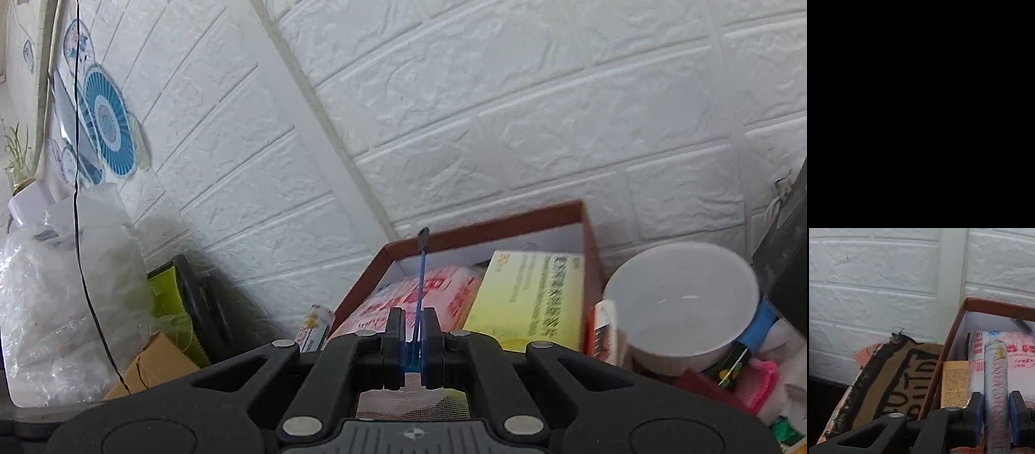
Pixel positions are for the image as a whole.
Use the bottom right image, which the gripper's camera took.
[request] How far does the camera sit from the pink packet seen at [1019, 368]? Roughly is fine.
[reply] Close to 8 inches.
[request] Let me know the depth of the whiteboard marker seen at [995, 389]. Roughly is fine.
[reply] It's roughly 5 inches from the lens.
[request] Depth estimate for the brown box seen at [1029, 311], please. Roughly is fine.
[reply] 11 inches or so.
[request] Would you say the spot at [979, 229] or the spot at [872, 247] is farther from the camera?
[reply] I think the spot at [872, 247].
